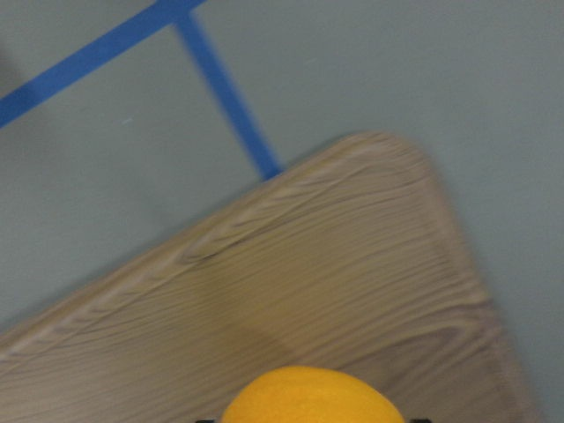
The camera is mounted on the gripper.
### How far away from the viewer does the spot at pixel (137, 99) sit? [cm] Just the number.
17.8

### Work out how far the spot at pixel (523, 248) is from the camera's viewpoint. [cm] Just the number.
20.6

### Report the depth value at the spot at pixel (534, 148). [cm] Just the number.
20.0

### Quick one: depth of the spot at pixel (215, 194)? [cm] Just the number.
18.7

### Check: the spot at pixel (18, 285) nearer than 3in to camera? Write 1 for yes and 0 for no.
0

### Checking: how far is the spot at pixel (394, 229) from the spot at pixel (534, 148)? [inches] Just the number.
3.3

